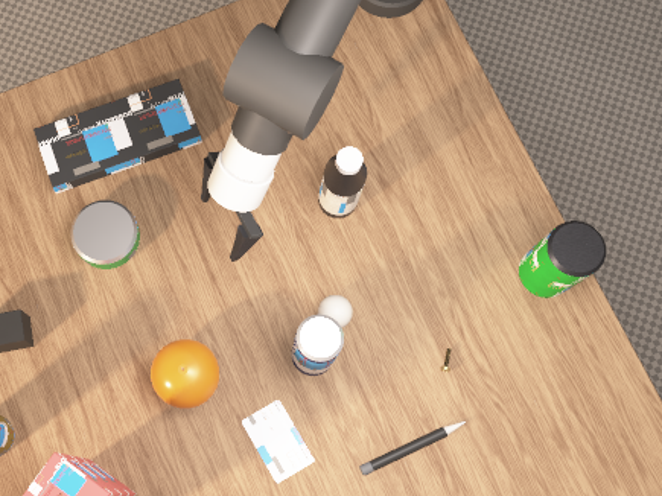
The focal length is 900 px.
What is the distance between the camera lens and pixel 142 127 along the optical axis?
3.816 ft

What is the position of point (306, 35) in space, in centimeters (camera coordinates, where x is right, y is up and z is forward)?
(-2.3, 19.9, 85.1)

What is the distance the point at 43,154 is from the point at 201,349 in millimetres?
338

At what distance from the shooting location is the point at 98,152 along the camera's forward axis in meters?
1.15

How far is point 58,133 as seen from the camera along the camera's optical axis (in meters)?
1.15

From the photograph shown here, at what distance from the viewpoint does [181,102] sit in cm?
117.7

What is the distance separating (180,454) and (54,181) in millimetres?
382

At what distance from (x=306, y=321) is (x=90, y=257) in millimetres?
298

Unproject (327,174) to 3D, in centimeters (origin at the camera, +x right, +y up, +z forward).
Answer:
(-0.5, 8.7, 107.7)

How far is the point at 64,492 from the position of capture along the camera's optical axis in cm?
86.2

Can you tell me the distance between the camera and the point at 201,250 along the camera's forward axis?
115.3 cm

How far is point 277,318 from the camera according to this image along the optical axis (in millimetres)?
1139

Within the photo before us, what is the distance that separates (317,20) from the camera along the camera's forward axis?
0.85 metres

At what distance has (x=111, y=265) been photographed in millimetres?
1117

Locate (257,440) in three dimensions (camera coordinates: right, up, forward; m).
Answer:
(-0.089, -0.234, 1.096)

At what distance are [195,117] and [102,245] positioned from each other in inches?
8.70
